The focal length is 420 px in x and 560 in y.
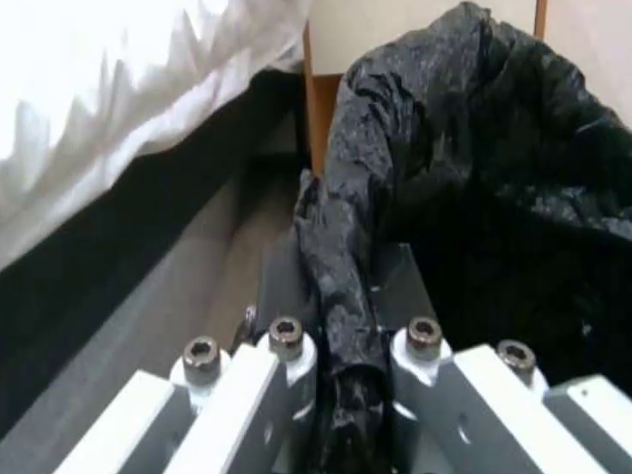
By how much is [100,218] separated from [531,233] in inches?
14.70

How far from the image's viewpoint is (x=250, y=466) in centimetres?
7.4

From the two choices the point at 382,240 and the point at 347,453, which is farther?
the point at 382,240

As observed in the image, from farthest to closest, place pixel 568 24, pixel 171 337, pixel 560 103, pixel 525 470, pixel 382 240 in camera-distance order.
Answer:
pixel 568 24, pixel 171 337, pixel 560 103, pixel 382 240, pixel 525 470

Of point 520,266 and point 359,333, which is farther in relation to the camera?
point 520,266

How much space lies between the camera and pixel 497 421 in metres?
0.07

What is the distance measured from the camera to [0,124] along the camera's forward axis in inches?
9.82

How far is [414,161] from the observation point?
0.15 m

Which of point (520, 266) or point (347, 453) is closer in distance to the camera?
point (347, 453)

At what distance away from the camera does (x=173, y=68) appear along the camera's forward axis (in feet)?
1.37

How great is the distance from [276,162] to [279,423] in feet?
3.77

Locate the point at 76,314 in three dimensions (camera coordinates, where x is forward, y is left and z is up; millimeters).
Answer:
(395, 231, -56)

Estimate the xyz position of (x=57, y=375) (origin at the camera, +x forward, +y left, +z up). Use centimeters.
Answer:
(38.1, 24.2, -9.7)

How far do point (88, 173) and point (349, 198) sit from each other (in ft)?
0.96

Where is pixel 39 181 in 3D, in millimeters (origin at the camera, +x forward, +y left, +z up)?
(280, 191, 29)

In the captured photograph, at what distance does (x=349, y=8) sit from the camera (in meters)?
0.71

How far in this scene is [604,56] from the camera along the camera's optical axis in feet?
2.97

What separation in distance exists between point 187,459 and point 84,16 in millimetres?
334

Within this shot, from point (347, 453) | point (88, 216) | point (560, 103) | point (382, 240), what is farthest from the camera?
point (88, 216)

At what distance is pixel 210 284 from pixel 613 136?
25.88 inches

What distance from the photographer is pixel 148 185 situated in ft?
1.54

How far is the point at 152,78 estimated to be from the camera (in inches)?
15.30

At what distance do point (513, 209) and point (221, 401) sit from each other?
148mm
